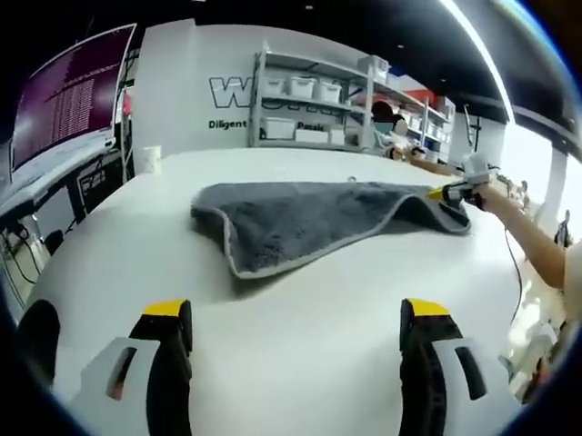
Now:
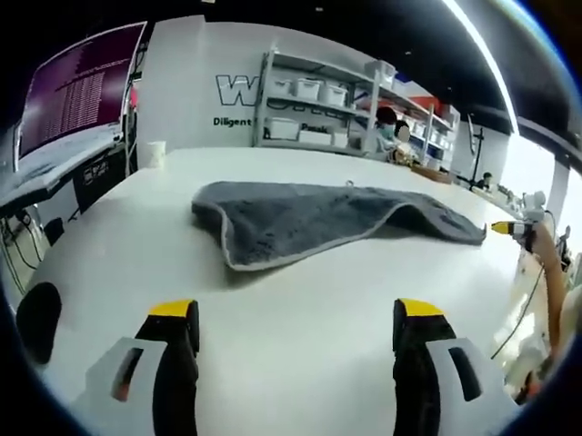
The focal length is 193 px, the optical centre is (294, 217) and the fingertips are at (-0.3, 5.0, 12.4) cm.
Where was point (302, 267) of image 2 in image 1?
[311, 270]
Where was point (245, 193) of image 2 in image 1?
[246, 194]
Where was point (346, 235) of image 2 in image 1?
[356, 233]
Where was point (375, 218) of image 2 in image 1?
[383, 212]
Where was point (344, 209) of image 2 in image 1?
[350, 205]
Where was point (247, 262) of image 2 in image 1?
[255, 268]
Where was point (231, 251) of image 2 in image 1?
[236, 257]
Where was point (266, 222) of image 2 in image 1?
[271, 224]
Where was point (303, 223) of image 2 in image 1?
[309, 223]
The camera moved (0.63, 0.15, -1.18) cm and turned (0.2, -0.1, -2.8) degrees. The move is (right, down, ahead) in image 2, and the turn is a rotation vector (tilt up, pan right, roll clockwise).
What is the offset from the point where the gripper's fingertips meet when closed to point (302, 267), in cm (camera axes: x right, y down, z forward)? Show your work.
Same point in image 1: (311, 270)
Lens distortion: small
Without the rotation = (311, 270) rotated by (-0.2, 0.1, 2.8) degrees = (309, 272)
Parallax in x = 309 - 302 = 7 px, too small to triangulate
Depth by eye ≈ 20.4 cm
Right of the camera = (x - centre x) × depth / focal length = (302 - 294) × 20.4 / 193 = 0.8 cm
Down from the camera = (y - centre y) × depth / focal length = (267 - 217) × 20.4 / 193 = 5.3 cm
Offset = (right, down, depth) - fingertips = (0.8, 5.3, 20.4) - (-0.3, 5.0, 12.4) = (1.1, 0.3, 8.0) cm
Between the fingers? no
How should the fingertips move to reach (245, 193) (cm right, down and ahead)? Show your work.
Same point in image 1: (246, 194)
Lens distortion: small
Without the rotation = (246, 194) rotated by (-0.2, 0.1, 2.8) degrees = (248, 192)
Parallax in x = 248 - 245 = 3 px, too small to triangulate
Depth by eye ≈ 35.3 cm
Right of the camera ≈ -9.3 cm
Down from the camera ≈ -4.6 cm
Offset = (right, down, depth) - fingertips = (-9.3, -4.6, 35.3) - (-0.3, 5.0, 12.4) = (-9.0, -9.6, 22.9) cm
Between the fingers? no
